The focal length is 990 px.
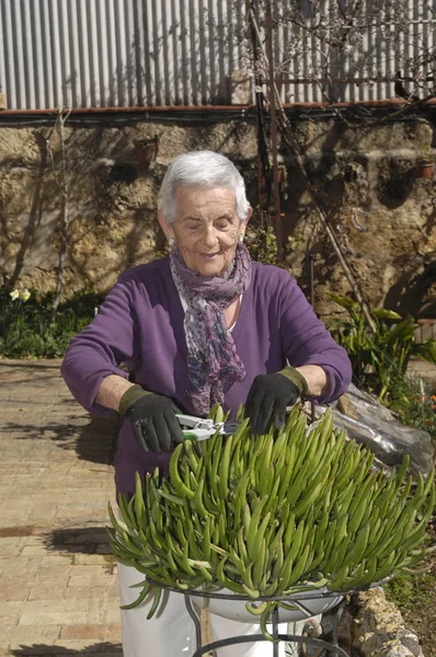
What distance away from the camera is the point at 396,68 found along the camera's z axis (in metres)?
11.6

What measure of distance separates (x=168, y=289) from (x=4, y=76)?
966 centimetres

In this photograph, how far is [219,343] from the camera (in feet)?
9.23

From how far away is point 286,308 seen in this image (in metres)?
2.90

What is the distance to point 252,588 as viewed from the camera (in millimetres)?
2143

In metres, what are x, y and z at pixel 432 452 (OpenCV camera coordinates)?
(1.33, 0.77, 6.15)

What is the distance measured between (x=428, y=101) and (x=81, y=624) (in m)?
8.47

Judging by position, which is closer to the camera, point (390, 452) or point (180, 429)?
point (180, 429)

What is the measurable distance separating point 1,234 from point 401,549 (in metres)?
10.3

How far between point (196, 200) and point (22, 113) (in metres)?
9.56

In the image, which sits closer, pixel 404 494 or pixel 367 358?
pixel 404 494

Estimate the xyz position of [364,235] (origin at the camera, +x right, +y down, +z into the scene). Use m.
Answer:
(1.74, -1.10, 11.80)

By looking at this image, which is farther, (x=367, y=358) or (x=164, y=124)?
(x=164, y=124)

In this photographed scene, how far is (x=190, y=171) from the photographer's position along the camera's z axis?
109 inches

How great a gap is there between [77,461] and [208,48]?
6.26 meters

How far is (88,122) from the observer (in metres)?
11.8

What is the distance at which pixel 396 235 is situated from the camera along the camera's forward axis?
1182 centimetres

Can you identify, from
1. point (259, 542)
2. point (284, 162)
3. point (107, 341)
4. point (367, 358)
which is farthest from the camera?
point (284, 162)

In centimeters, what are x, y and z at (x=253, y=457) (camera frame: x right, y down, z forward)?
(8, 30, 230)

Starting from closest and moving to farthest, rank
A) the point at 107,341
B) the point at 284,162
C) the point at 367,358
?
1. the point at 107,341
2. the point at 367,358
3. the point at 284,162

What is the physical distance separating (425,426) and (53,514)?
2640mm

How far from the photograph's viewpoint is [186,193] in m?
2.78

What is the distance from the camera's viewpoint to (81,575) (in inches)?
197
